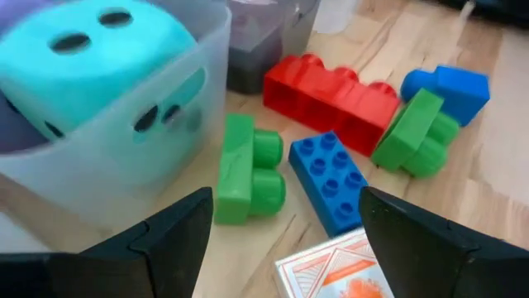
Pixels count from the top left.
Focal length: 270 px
Would pushing the teal die @ <83, 57> to the right, as seen from the camera, move it toward the red brick @ <339, 91>?
1) no
2) yes
2)

To list the blue brick @ <335, 182> after the teal die @ <83, 57> when naming things across the image from one edge to the other, which edge, left or right, do you begin at?
1) right
2) left
2)

Would a stick that only spans the distance from the camera to the red brick @ <339, 91> be long enough to touch the teal die @ <83, 57> from the camera?
1) no
2) yes
2)

If the green brick @ <247, 169> and the red brick @ <339, 91> were accidentally swapped, on which side of the red brick @ <339, 91> would the green brick @ <247, 169> then be, left or right?
1) right
2) left
1)

If the photo were read like a map with north at the top, which of the green brick @ <247, 169> or the teal die @ <83, 57> would be further south?
1) the green brick
2) the teal die
1)

If the red-and-white card @ <343, 269> had been mistakenly moved to exactly where the green brick @ <247, 169> is, which way would it need to go back in the image, right or left?
1) left
2) right
2)

